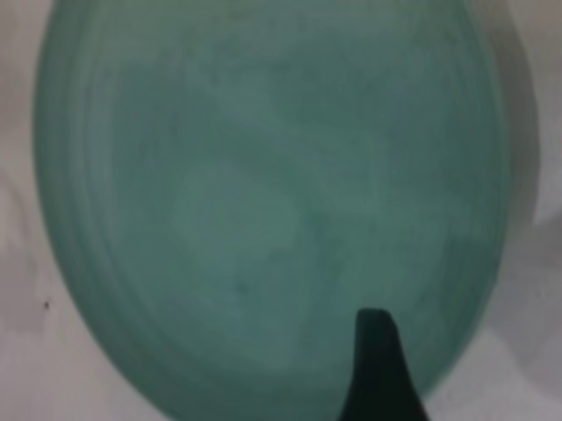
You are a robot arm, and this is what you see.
What is the Euclidean distance between the point at (513, 230) and the point at (153, 42)?
(1) 26.9 centimetres (2) 15.6 centimetres (3) 9.0 centimetres
(2) 15.6 centimetres
How far away from the viewer does the plate at (263, 202) sit?
(1) 20.5 centimetres (2) 9.8 centimetres (3) 14.2 centimetres
(1) 20.5 centimetres
Looking at this photo, what's the depth of the point at (224, 67)?
(1) 20.4 centimetres (2) 13.3 centimetres
(1) 20.4 centimetres
What's the depth of the point at (468, 139) in this frame?
(1) 29.5 centimetres (2) 8.6 centimetres (3) 15.9 centimetres
(3) 15.9 centimetres
Guess how far the point at (513, 230) is from the lens.
(1) 10.8 centimetres (2) 16.1 centimetres (3) 7.2 centimetres
(2) 16.1 centimetres
How far back from the lens is the point at (247, 29)?
(1) 42.7 centimetres (2) 63.1 centimetres (3) 28.9 centimetres (4) 19.5 centimetres
(4) 19.5 centimetres
Which is closer to the camera if you compare the point at (136, 165) and the point at (314, 371)?
(1) the point at (136, 165) (2) the point at (314, 371)
(2) the point at (314, 371)
